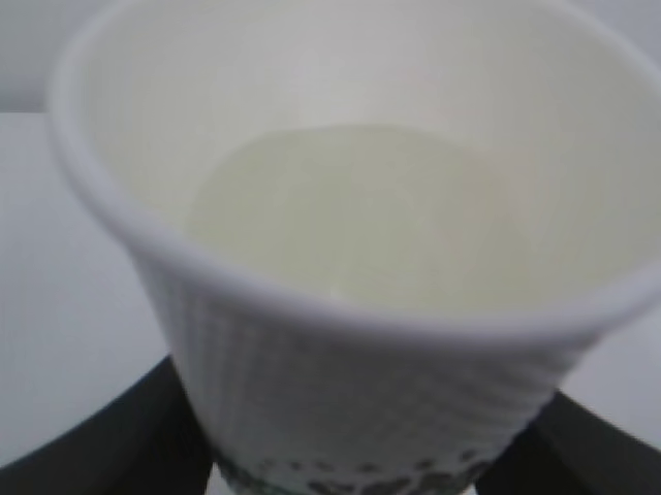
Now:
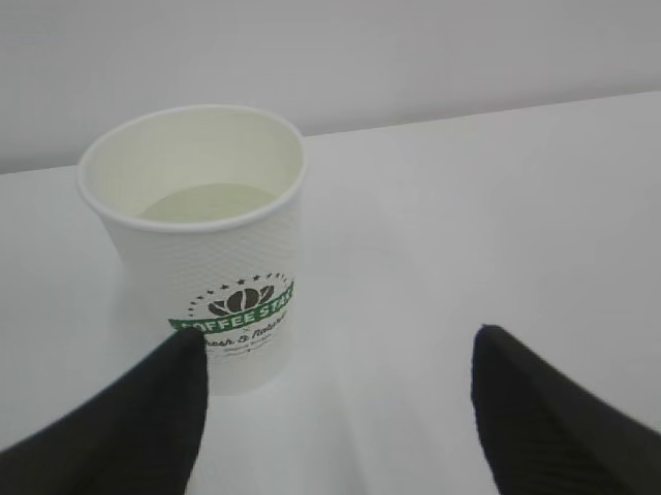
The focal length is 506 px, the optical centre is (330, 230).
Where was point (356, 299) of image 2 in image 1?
hidden
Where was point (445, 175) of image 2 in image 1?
out of view
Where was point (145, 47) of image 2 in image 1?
out of view
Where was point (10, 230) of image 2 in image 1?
[55, 193]
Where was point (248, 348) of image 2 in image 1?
out of view
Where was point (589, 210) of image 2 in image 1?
out of view
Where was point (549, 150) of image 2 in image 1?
out of view
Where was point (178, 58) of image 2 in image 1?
out of view
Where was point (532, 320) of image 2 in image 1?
out of view
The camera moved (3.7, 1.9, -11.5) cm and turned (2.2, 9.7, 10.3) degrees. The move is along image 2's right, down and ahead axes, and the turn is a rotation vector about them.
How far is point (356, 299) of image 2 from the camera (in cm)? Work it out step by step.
In image 1: hidden, so can't triangulate
Estimated depth ≈ 28.6 cm
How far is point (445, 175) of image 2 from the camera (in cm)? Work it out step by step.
In image 1: out of view, so can't triangulate
Estimated depth ≈ 38.3 cm
